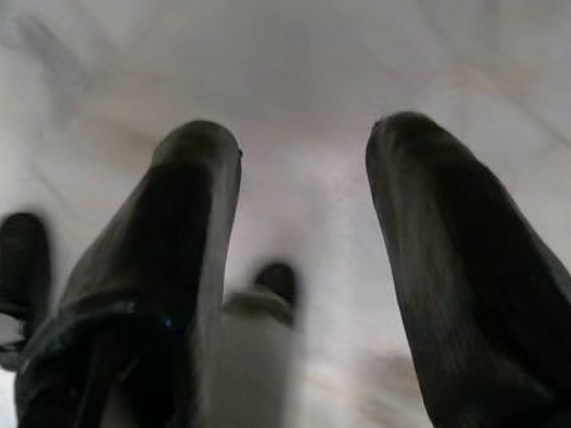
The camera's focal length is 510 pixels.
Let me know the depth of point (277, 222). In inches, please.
~25.1 in

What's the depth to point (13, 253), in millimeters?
~565 mm

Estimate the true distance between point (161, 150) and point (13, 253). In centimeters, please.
~55.9 cm

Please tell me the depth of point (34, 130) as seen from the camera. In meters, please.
~0.637 m

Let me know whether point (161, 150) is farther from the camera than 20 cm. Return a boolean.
false

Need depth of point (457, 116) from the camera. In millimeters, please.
~619 mm

